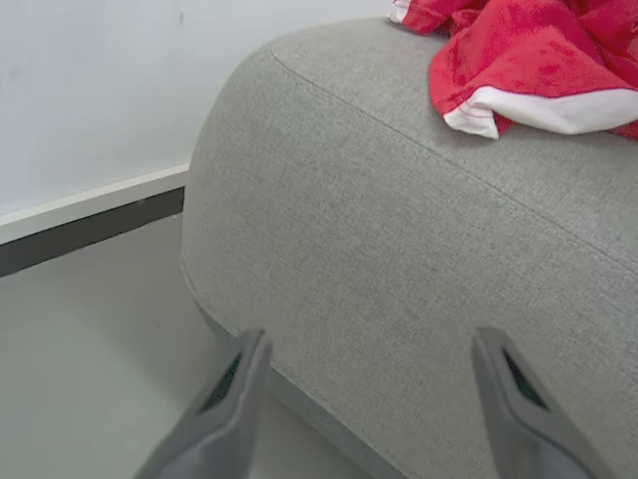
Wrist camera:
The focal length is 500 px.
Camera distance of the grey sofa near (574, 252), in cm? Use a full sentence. The estimated depth of the grey sofa near (574, 252) from the camera is 26.2 centimetres.
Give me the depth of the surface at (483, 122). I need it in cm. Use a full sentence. Relative to the camera, the surface at (483, 122) sits at a depth of 29.3 centimetres.
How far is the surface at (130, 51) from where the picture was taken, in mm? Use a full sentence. From where the picture was taken, the surface at (130, 51) is about 565 millimetres away.
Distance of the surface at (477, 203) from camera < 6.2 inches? no
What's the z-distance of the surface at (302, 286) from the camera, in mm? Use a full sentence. From the viewpoint of this photo, the surface at (302, 286) is 357 millimetres away.
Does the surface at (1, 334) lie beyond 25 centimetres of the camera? yes
